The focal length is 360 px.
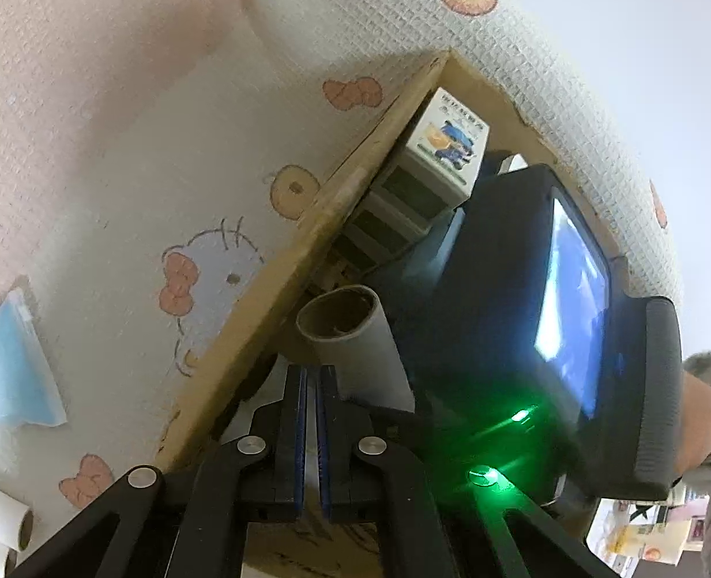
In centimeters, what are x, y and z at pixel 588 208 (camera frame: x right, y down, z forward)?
(19.9, -6.6, 24.6)

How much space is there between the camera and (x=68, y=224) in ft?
0.723

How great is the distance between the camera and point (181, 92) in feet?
0.914

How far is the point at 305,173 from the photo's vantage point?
341 mm

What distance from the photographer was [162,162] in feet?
0.888

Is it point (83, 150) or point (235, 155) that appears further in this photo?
point (235, 155)

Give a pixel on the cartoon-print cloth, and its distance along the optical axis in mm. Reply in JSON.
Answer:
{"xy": [63, 131], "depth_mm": 201}

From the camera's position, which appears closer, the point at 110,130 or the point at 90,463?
the point at 90,463

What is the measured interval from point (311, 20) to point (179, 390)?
327mm

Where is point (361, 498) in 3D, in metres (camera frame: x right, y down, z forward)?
(0.002, 0.046, 0.069)

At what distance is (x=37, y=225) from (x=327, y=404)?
0.944 feet

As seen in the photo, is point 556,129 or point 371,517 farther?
point 556,129

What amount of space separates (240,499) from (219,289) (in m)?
0.237

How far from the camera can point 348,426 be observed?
92 millimetres

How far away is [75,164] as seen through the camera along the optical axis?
0.725 ft

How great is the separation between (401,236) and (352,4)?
7.52 inches

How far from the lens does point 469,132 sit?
0.708 feet

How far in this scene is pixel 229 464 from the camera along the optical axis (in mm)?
72

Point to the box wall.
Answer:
(264, 298)
